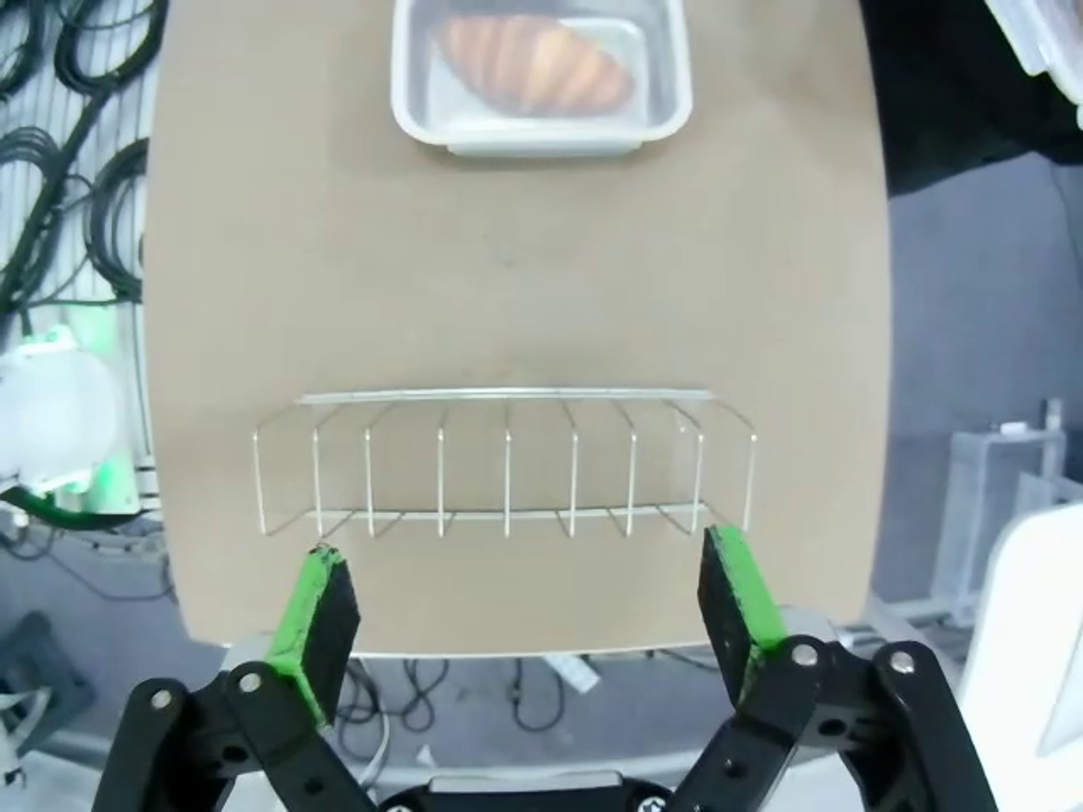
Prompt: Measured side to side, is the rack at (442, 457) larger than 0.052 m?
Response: Yes.

